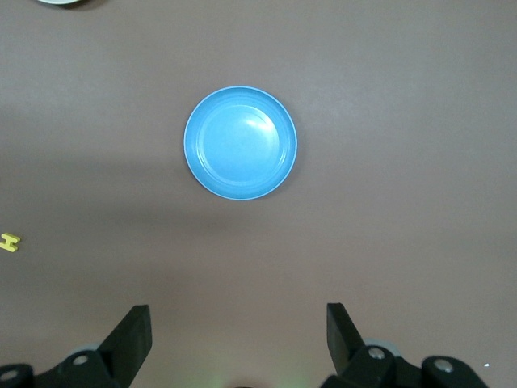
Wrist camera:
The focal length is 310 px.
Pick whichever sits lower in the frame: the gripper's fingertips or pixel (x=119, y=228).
The gripper's fingertips.
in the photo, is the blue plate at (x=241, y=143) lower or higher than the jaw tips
Higher.
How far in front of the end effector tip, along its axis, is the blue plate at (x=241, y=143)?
41.2 cm.
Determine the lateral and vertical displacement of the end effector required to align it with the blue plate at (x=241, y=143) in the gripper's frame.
Left by 1.9 cm, up by 10.6 cm.
